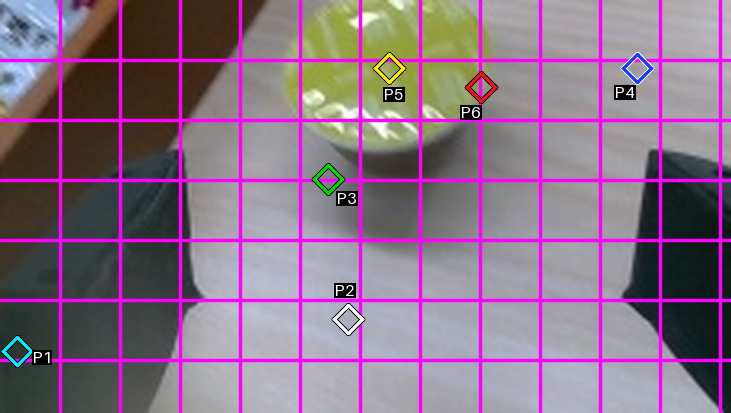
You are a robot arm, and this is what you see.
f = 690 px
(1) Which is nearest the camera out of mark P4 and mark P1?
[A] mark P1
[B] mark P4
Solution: A
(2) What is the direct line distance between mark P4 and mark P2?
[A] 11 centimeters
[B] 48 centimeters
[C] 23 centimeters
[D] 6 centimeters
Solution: A
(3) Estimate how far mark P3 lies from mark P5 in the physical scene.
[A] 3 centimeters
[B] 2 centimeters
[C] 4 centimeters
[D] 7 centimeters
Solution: C
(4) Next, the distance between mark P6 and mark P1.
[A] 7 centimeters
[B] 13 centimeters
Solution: B
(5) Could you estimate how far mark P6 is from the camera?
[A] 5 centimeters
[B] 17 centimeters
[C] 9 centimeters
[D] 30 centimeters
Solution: B
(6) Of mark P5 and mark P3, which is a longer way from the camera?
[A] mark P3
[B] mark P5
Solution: A
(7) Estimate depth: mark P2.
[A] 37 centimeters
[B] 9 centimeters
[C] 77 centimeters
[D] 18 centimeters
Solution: D
